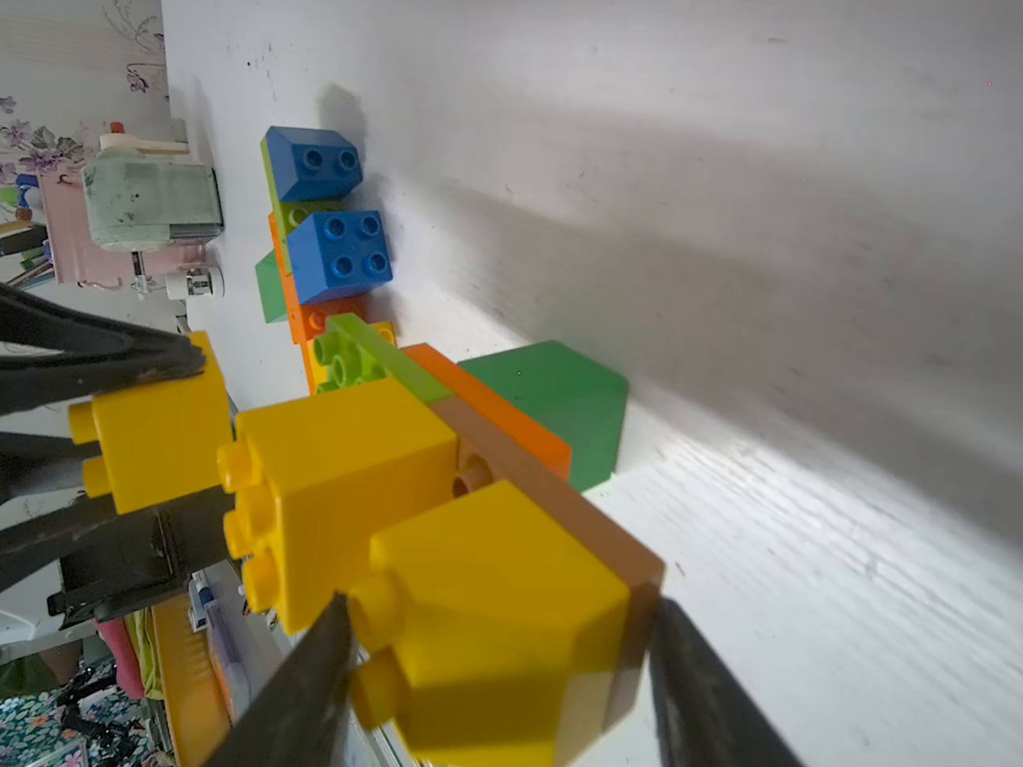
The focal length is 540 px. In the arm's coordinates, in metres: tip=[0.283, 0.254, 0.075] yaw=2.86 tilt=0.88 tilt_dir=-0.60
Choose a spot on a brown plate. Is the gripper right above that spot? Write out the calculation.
Brown plate: pixel (551, 503)
Spot straight below the gripper: (699, 490)
Gap right in the image: about 0.007 m, ignoring height (the point only appears left of the landing spot because of the viewpoint)
Gap up in the image: about 0.024 m, ignoring height (the point only appears below the landing spot because of the viewpoint)
Image right, in the arm's axes = (cos(yaw), sin(yaw)) = (cos(2.86), sin(2.86)) = (-0.961, 0.278)
Image up, in the arm's axes = (-sin(yaw), cos(yaw)) = (-0.278, -0.961)
Move = gap right * image right + gap up * image up = 0.007 * (-0.961, 0.278) + 0.024 * (-0.278, -0.961) = (-0.013, -0.021) m
Goal = tip + move = (0.283, 0.254) + (-0.013, -0.021) = (0.270, 0.233) m
Length of the move = sqrt((-0.013)^2 + (-0.021)^2) = 0.025 m
Lined up (within 0.02 m)? 0.025 >= 0.02, so no
